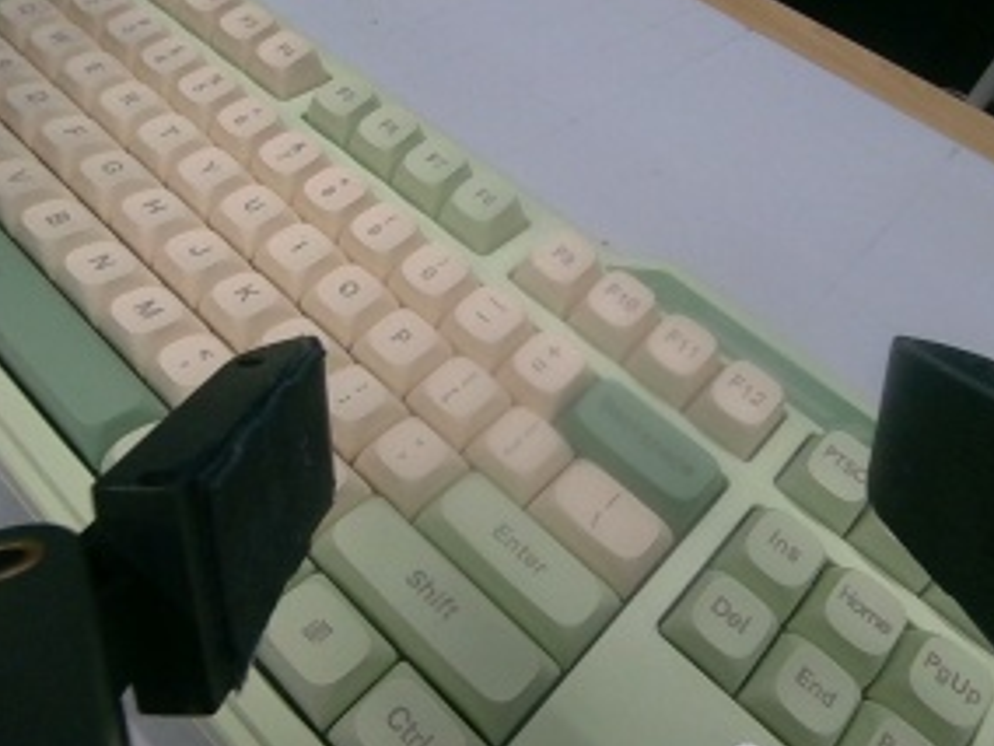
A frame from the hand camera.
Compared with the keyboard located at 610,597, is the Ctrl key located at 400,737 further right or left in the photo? Left.
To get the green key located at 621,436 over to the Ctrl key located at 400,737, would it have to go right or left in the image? Left.
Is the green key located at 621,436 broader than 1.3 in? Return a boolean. False
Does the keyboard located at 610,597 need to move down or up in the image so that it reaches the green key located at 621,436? Up.
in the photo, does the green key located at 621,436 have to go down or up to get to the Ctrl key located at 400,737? Down.
